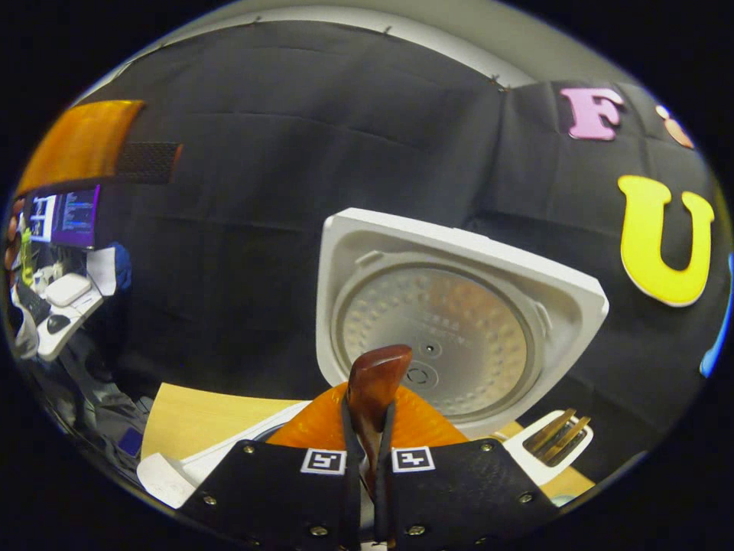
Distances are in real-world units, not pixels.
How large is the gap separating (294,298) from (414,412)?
883 mm

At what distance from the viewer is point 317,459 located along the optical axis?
0.06 metres

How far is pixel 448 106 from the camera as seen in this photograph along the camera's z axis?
73.8 cm

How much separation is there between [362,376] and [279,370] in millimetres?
1072

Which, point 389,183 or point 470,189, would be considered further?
point 389,183

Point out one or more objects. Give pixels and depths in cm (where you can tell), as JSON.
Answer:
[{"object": "holder", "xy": [556, 437]}, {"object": "table", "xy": [202, 417], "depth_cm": 39.2}]

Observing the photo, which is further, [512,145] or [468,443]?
[512,145]

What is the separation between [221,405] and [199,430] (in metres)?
0.10

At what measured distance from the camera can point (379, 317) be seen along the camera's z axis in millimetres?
203

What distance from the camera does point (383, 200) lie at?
2.949ft

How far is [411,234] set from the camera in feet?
0.49

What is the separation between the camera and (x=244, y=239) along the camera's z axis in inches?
30.43

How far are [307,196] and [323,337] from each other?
2.346 feet

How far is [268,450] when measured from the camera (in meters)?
0.06

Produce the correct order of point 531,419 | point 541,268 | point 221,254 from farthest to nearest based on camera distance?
1. point 221,254
2. point 531,419
3. point 541,268

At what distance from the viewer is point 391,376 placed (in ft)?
0.33

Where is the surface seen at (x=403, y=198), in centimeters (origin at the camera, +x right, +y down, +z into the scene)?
(13.4, -32.1, 85.6)

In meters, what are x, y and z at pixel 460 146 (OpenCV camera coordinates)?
(0.333, -0.520, 0.713)
